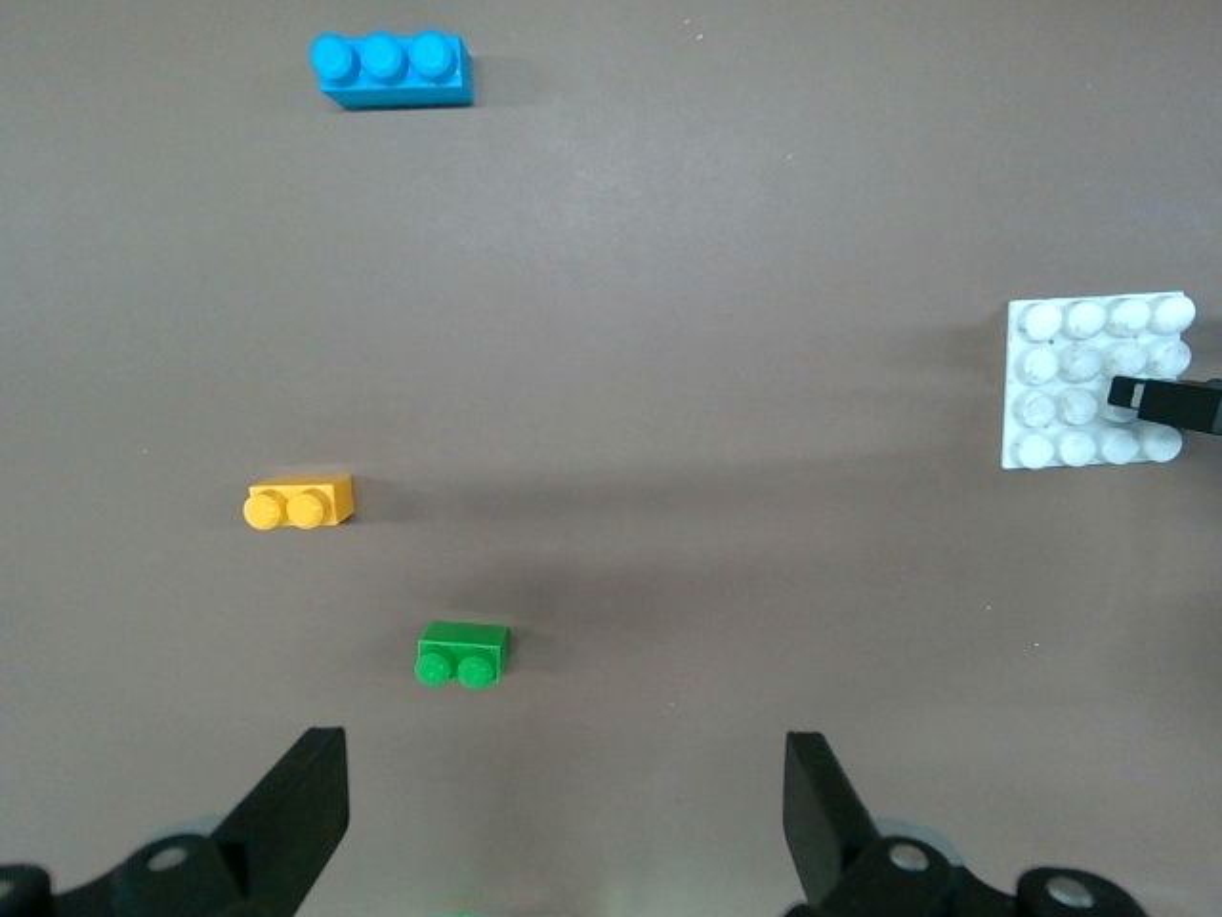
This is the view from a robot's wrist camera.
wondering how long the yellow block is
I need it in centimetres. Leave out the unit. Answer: 7.3
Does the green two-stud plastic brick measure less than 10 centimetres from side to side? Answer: yes
